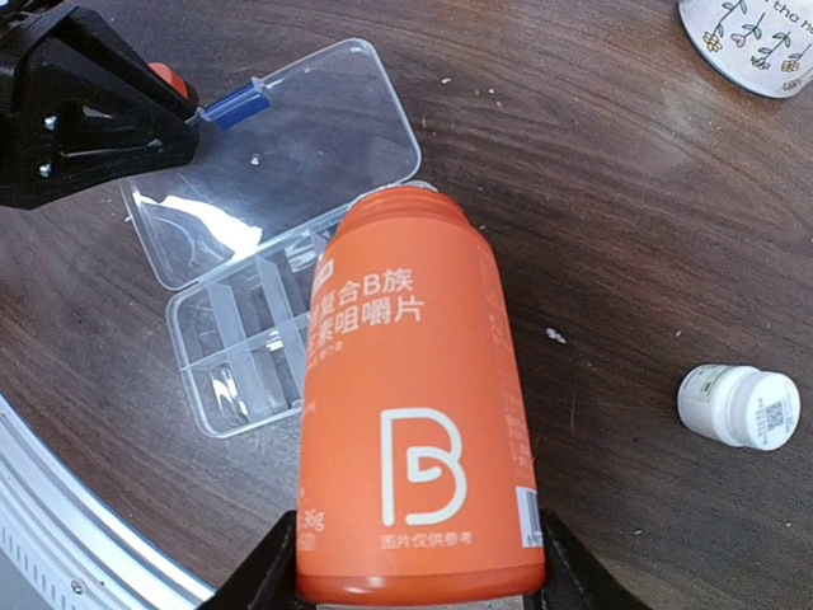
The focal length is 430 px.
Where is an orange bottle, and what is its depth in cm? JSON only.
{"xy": [413, 406], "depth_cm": 7.6}
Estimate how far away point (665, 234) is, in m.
0.16
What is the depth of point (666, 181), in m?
0.16
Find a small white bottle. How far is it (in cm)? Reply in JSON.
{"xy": [741, 406], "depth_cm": 10.6}
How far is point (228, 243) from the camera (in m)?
0.19
